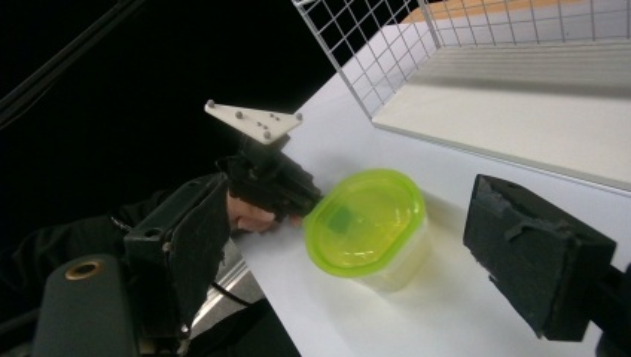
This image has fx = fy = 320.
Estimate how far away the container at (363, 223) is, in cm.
26.1
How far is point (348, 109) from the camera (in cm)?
52.1
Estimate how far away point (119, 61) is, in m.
0.984
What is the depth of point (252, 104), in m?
1.176
